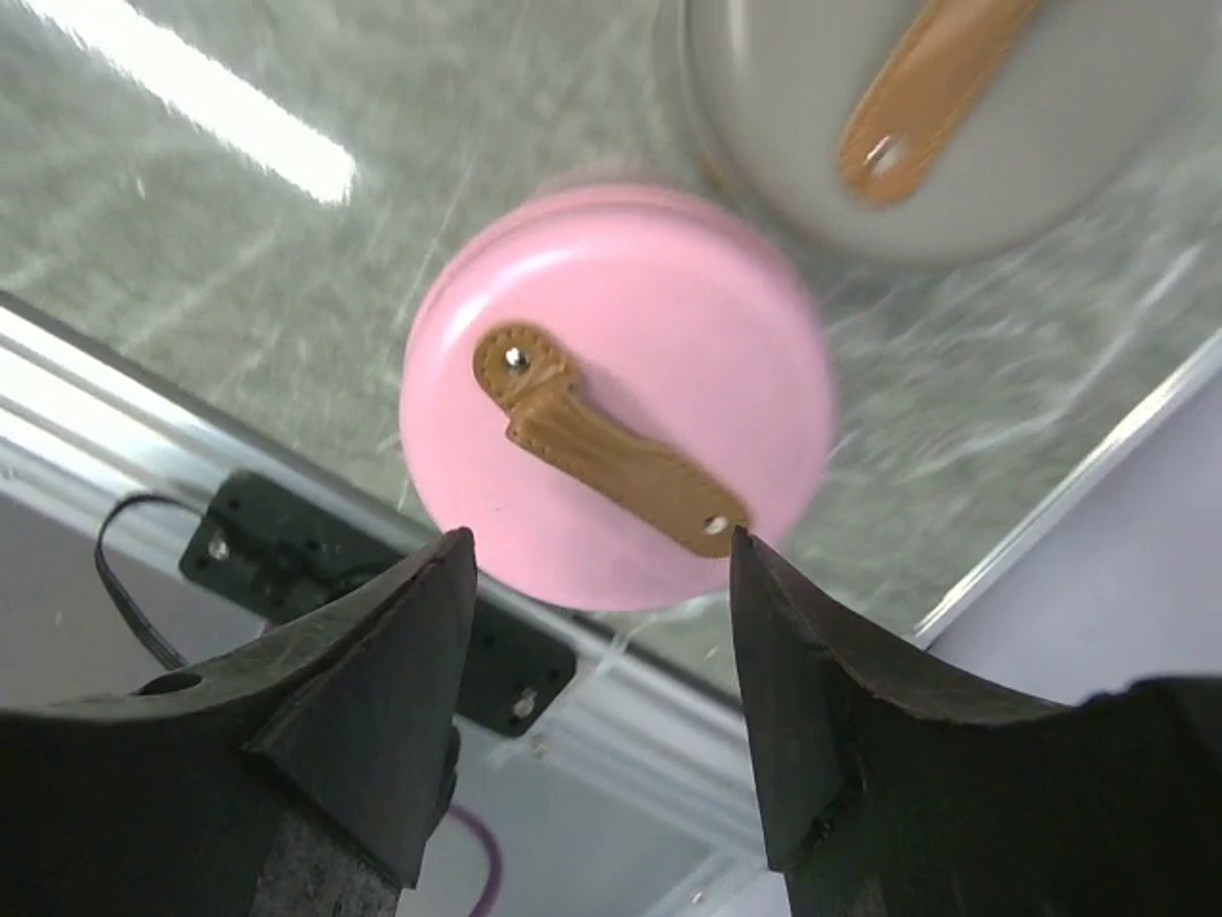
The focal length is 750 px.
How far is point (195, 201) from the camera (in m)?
0.307
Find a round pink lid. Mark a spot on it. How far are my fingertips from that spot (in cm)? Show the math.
Where the fingertips would meet: pixel (598, 548), depth ≈ 14.9 cm
Round pink lid: pixel (684, 323), depth ≈ 16.6 cm
Forward = object depth − fingertip depth = 16.6 − 14.9 = 1.7 cm
Right of the fingertips ≈ 1.8 cm
Down from the fingertips ≈ -4.7 cm
Straight-line distance = √(forward² + right² + down²) = √(1.7² + 1.8² + (-4.7)²) = 5.3 cm
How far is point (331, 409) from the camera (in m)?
0.346
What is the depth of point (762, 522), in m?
0.190
